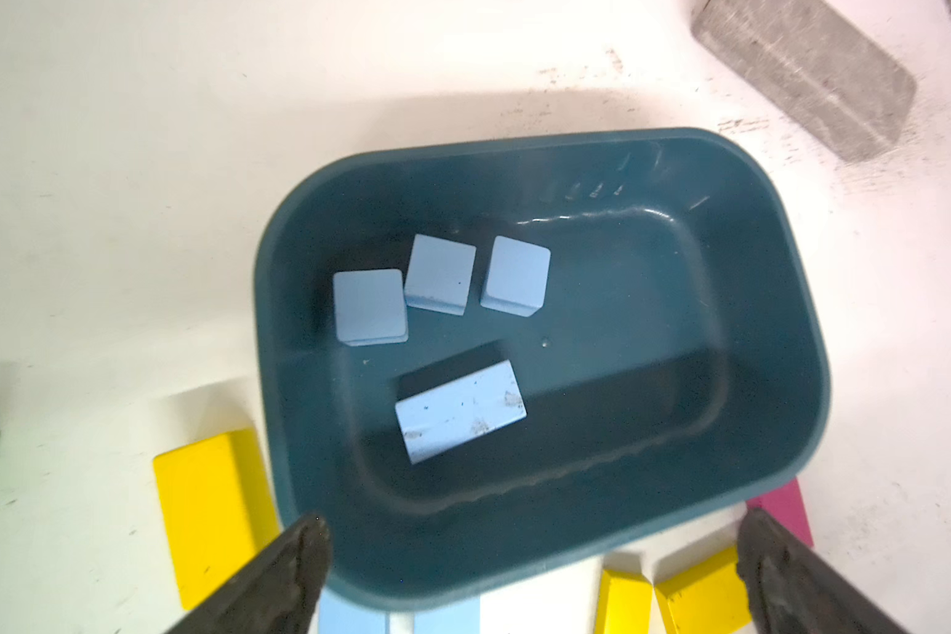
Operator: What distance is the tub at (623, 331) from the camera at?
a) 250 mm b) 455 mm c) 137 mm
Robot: a) 250 mm
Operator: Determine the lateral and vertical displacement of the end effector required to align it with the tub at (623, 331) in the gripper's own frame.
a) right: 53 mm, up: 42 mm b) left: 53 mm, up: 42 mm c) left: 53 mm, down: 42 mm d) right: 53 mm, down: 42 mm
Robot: d) right: 53 mm, down: 42 mm
